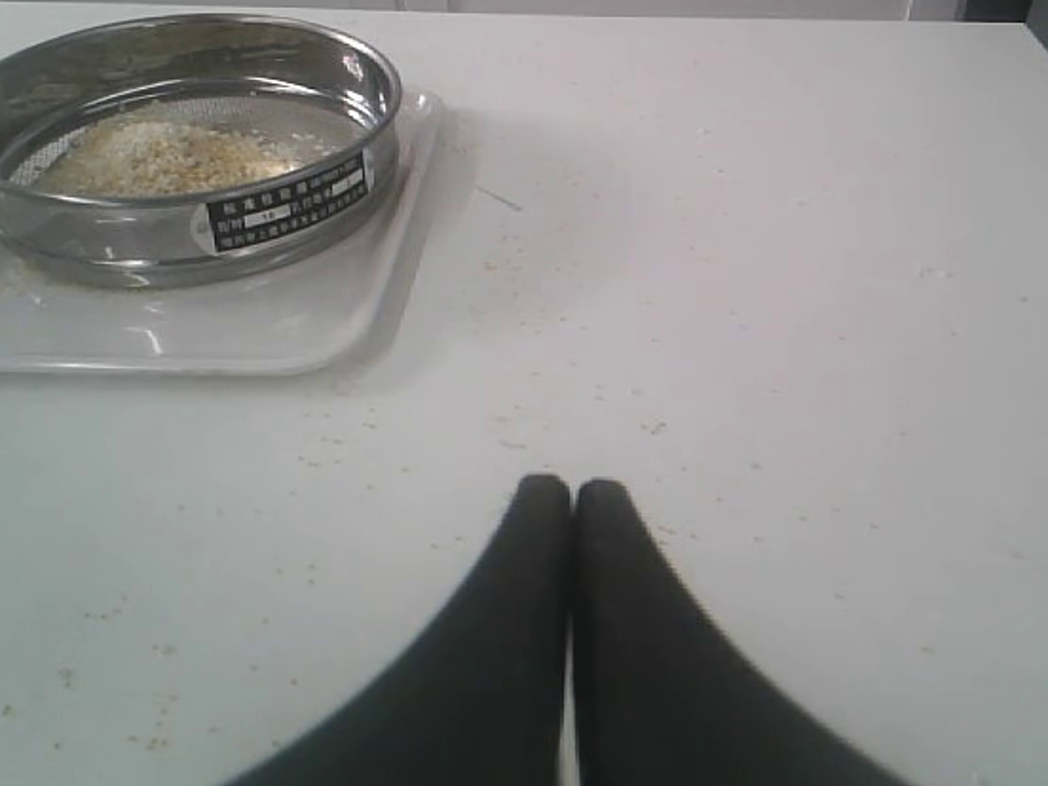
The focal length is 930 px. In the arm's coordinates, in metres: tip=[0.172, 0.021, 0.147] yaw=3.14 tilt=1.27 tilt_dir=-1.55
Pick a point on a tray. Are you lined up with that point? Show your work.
Tray: pixel (198, 331)
Where the gripper would land if lowered vertically: below the image
Error right in the image: about -0.167 m
Error up in the image: about 0.237 m
Image right, in the arm's axes = (cos(yaw), sin(yaw)) = (cos(3.14), sin(3.14)) = (-1.000, 0.002)
Image up, in the arm's axes = (-sin(yaw), cos(yaw)) = (-0.002, -1.000)
Move = error right * image right + error up * image up = -0.167 * (-1.000, 0.002) + 0.237 * (-0.002, -1.000) = (0.167, -0.237) m
New position = tip + move = (0.172, 0.021) + (0.167, -0.237) = (0.339, -0.216) m
Length of the move = sqrt(0.167^2 + (-0.237)^2) = 0.290 m
Lined up (within 0.02 m)? 0.290 >= 0.02, so no
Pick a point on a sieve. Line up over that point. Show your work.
Sieve: pixel (179, 226)
Where the gripper would land if lowered vertically: below the image
Error right in the image: about -0.170 m
Error up in the image: about 0.257 m
Image right, in the arm's axes = (cos(yaw), sin(yaw)) = (cos(3.14), sin(3.14)) = (-1.000, 0.002)
Image up, in the arm's axes = (-sin(yaw), cos(yaw)) = (-0.002, -1.000)
Move = error right * image right + error up * image up = -0.170 * (-1.000, 0.002) + 0.257 * (-0.002, -1.000) = (0.169, -0.257) m
New position = tip + move = (0.172, 0.021) + (0.169, -0.257) = (0.341, -0.236) m
Length of the move = sqrt(0.169^2 + (-0.257)^2) = 0.308 m
Lined up to begin with (within 0.02 m)? 0.308 >= 0.02, so no
